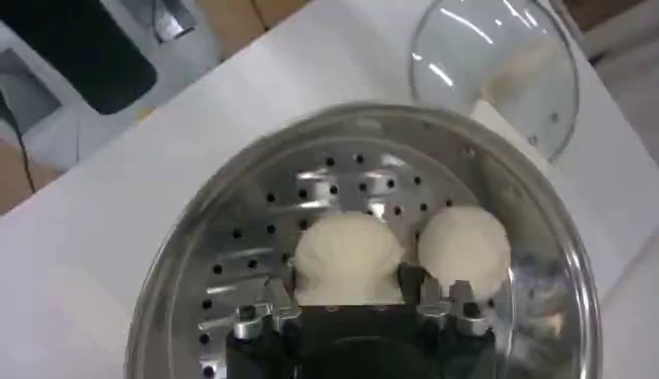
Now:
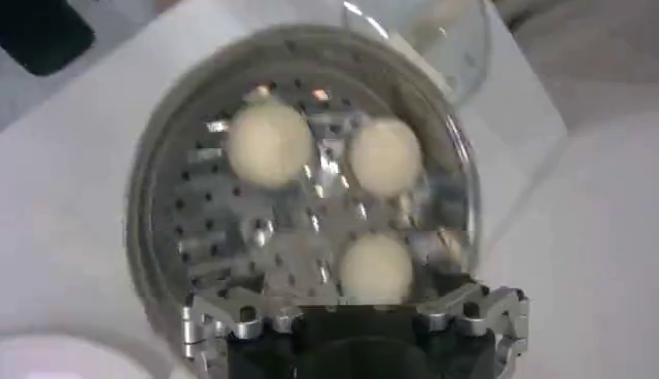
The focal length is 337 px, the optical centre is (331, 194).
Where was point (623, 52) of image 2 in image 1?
out of view
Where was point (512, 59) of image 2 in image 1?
[606, 115]
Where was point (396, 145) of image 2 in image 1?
[485, 249]
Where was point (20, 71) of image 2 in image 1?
[84, 107]
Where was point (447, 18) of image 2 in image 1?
[530, 69]
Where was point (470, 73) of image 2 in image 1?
[555, 132]
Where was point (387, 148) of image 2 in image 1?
[472, 252]
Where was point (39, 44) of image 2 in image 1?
[107, 84]
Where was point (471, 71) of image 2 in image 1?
[556, 129]
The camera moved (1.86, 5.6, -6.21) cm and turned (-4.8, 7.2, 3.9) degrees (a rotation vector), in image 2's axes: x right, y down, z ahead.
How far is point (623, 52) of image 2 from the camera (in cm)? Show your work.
Same point in image 1: out of view, so can't triangulate
Depth by eye: about 76.2 cm
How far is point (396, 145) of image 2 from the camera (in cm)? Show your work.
Same point in image 1: (485, 249)
Lens distortion: small
Without the rotation = (485, 249) rotated by (4.8, -7.2, -3.9) degrees = (437, 210)
Parallax in y = 210 - 145 = 65 px
Pixels from centre = 210 - 194 = 16 px
Depth = (focal length * move down - pixels from centre * move ahead) / parallax = (337 * 5.6 - 16 * (-6.21)) / 65 = (1887.2 - (-99.36)) / 65 = 1986.56 / 65 = 30.6 cm
